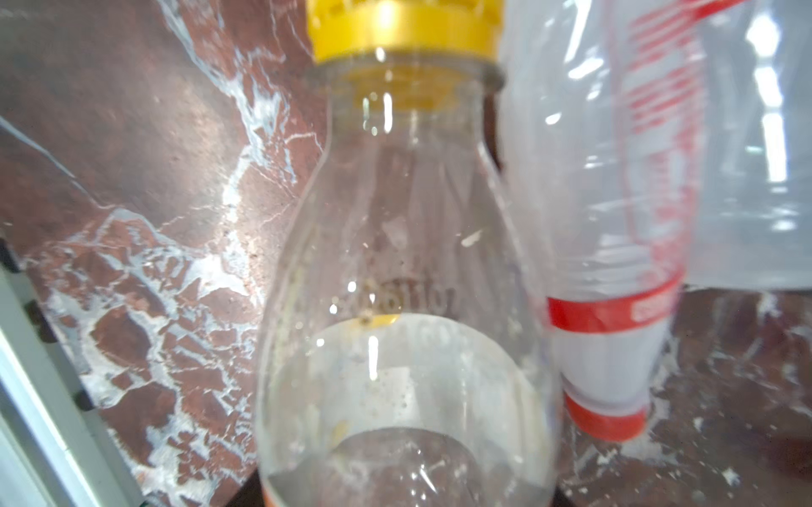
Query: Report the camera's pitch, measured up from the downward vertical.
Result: 14°
